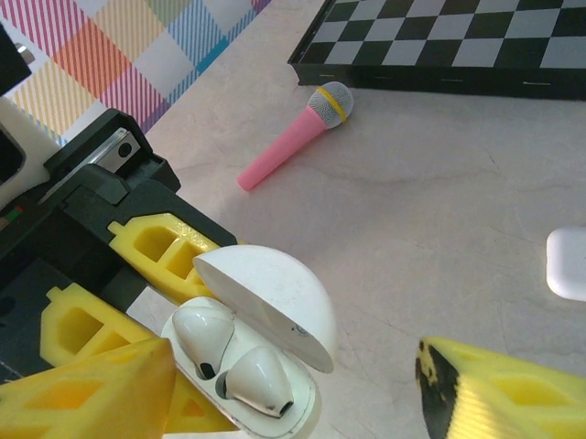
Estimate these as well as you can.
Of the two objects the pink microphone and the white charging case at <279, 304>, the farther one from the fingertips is the pink microphone.
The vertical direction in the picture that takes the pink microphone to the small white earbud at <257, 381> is down.
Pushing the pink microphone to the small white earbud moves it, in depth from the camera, closer
